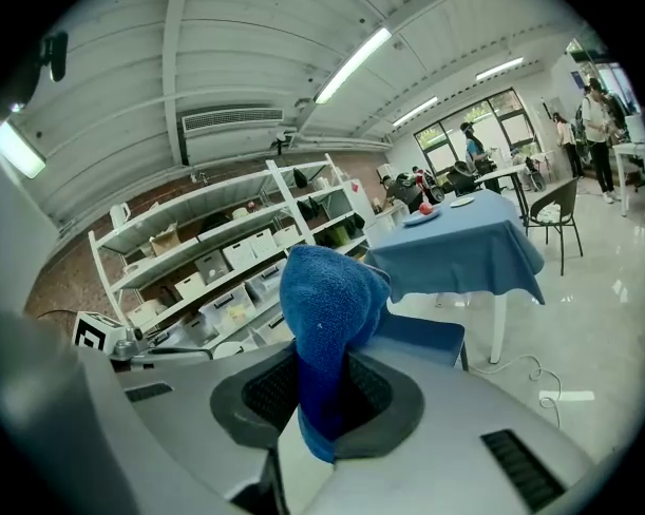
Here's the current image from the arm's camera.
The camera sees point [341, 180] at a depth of 228 cm.
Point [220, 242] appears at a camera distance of 158 cm.
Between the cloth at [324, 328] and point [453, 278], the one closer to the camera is the cloth at [324, 328].
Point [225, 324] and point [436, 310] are 171 cm apart.
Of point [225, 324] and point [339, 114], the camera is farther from point [339, 114].
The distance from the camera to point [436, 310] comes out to 109 cm.
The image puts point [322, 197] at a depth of 245 cm.
